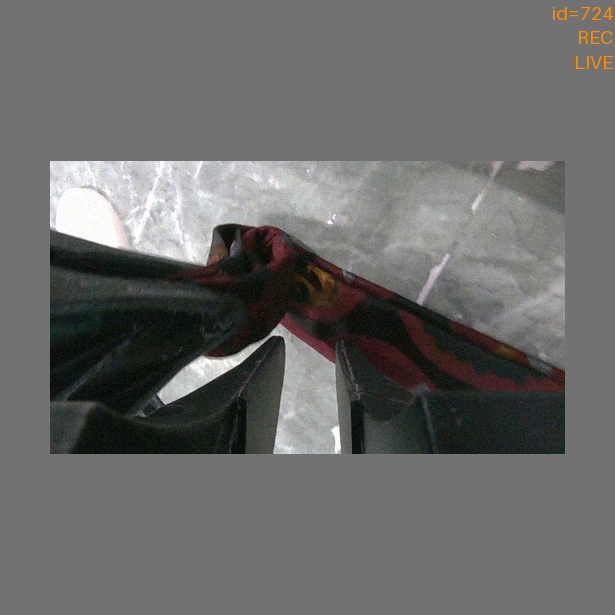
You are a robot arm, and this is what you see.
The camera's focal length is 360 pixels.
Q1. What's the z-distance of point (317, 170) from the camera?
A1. 5.9 inches

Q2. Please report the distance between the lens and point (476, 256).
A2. 4.6 inches

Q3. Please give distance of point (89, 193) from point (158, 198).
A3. 3.6 inches

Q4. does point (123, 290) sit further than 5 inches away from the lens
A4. No

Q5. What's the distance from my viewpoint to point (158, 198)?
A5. 9.0 inches

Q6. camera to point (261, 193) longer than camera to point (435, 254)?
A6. Yes

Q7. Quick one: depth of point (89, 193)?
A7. 11.0 inches

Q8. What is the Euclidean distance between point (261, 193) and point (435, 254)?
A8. 3.5 inches

